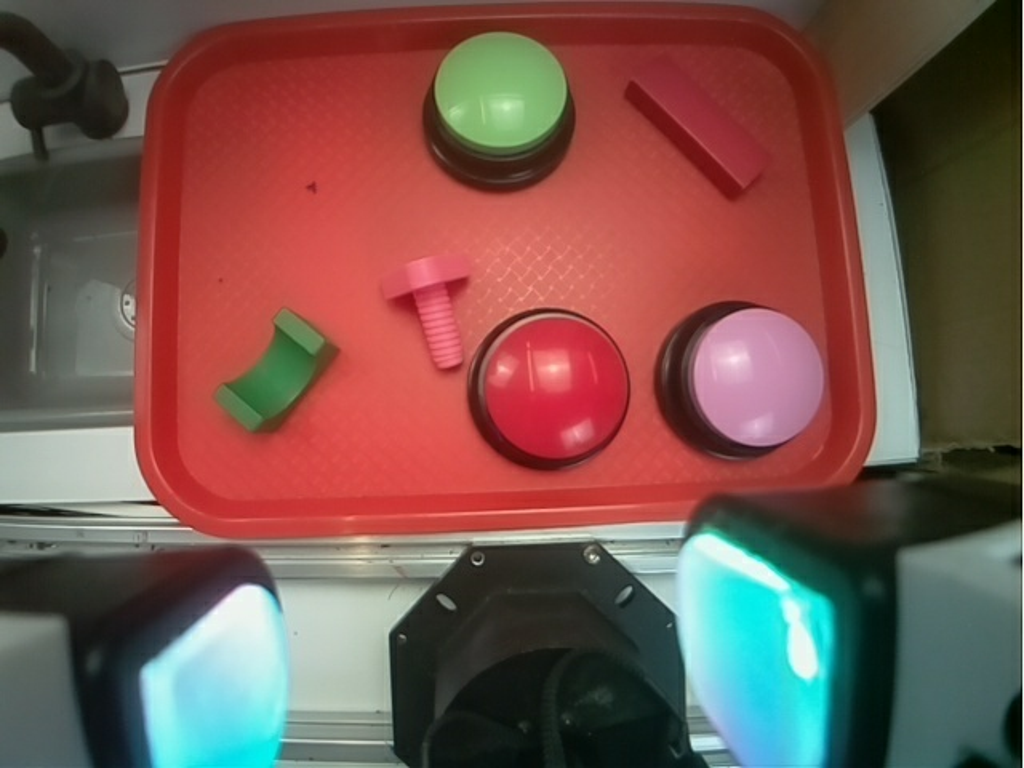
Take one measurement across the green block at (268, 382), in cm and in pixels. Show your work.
Real span ~ 6.1 cm
Endpoints: (238, 421), (312, 326)
Span in the image = sqrt((312 - 238)**2 + (421 - 326)**2) = 120 px
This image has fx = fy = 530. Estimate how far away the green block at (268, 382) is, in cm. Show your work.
Distance = focal length * real span / span in the image = 530 * 6.1 / 120 = 26.9 cm
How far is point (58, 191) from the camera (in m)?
0.319
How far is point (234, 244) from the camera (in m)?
0.309
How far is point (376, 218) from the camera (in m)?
0.310
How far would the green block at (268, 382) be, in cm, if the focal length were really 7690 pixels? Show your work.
Distance = focal length * real span / span in the image = 7690 * 6.1 / 120 = 390.9 cm
